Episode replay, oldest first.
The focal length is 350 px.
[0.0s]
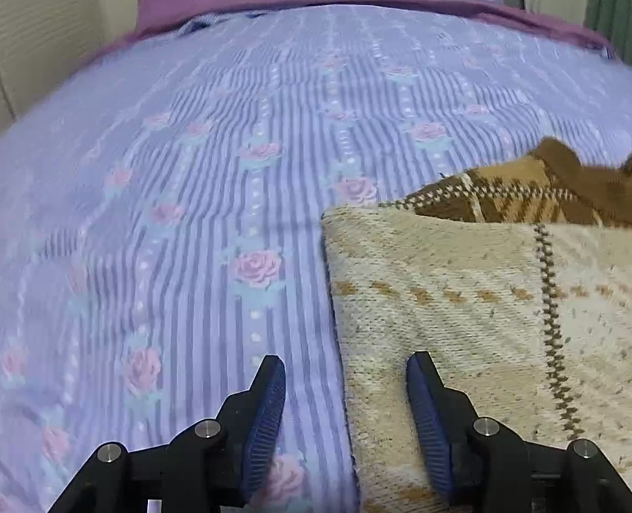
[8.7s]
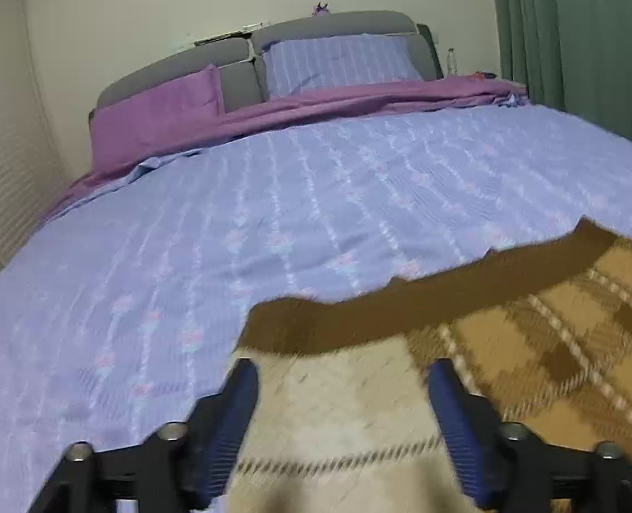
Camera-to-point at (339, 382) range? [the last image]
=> 216 mm
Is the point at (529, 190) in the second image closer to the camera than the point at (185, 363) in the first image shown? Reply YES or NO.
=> NO
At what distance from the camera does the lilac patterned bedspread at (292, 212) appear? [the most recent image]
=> 443 mm
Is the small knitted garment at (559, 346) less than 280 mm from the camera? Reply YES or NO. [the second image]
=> YES
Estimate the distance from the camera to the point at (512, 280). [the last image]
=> 257 mm
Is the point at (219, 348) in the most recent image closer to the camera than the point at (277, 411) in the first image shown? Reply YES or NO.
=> NO
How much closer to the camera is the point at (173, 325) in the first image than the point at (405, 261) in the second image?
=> 190 mm
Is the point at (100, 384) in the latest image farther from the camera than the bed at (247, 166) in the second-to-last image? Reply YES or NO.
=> YES
